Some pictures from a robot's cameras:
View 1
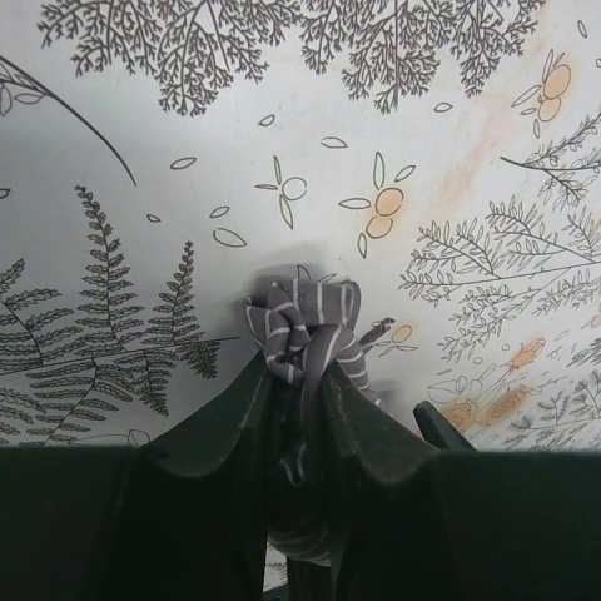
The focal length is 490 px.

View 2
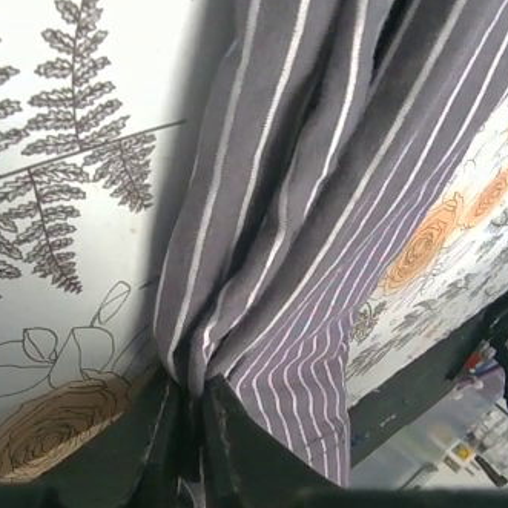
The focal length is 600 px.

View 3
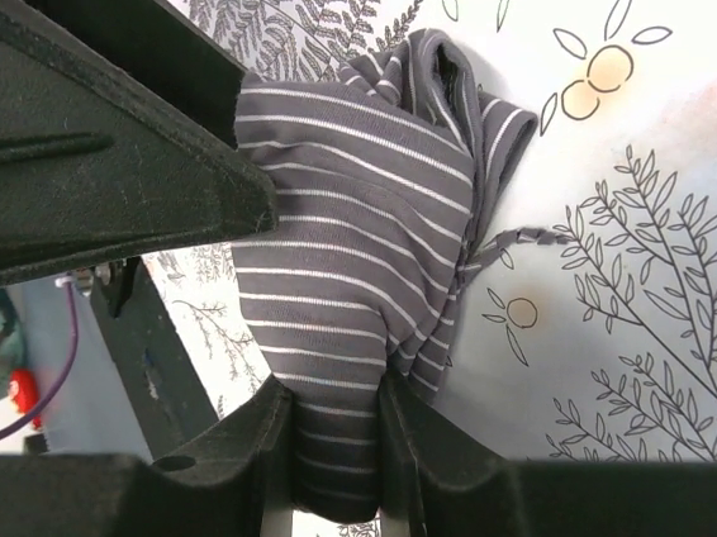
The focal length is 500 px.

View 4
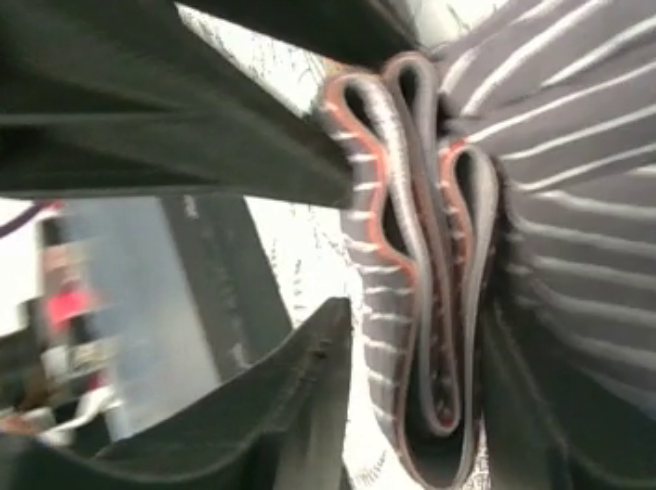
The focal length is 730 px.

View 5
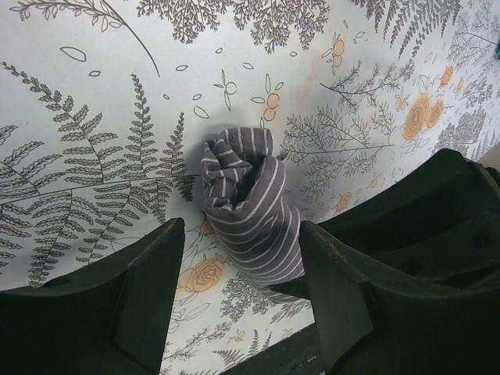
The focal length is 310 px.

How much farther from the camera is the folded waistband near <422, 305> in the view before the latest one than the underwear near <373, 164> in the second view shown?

1.0 inches.

